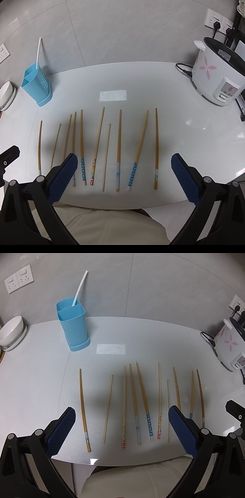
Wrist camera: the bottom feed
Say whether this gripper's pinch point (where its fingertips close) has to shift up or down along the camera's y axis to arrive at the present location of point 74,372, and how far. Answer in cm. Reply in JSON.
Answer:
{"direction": "up", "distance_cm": 4.6}

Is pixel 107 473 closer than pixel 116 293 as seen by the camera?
Yes

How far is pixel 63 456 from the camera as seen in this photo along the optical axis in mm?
217

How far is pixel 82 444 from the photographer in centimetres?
24.2

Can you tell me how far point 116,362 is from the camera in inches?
14.11

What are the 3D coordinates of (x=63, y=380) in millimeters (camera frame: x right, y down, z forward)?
(-175, 14, 316)

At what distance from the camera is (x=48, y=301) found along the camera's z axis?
0.341 metres

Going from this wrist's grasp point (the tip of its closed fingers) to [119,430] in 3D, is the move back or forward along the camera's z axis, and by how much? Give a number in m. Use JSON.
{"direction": "forward", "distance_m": 0.138}

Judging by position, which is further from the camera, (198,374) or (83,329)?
(198,374)

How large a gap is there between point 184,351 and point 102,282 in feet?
1.351

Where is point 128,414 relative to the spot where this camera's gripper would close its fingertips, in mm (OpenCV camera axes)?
(17, 66, 159)

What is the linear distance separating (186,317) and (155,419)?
1.583ft

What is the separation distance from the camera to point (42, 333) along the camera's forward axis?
0.402 metres

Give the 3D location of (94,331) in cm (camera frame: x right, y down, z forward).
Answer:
(-10.8, -17.3, 41.8)

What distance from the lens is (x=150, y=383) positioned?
1.105ft

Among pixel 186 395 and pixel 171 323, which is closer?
pixel 186 395

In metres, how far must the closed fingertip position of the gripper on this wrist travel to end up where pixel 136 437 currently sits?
0.183

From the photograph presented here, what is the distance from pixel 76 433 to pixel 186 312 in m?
0.629

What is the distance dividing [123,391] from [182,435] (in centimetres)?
24.8

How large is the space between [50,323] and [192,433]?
0.613 m

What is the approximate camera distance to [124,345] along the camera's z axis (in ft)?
1.290

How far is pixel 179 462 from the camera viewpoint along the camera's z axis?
20.9 centimetres

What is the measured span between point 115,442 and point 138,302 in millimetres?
493

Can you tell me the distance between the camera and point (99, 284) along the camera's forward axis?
0.323 m

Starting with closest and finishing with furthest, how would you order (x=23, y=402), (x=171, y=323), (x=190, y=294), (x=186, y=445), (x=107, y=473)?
(x=186, y=445), (x=107, y=473), (x=23, y=402), (x=190, y=294), (x=171, y=323)

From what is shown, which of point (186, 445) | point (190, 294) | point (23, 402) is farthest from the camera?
point (190, 294)

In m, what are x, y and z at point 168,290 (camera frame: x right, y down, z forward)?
(0.180, -0.333, 0.337)
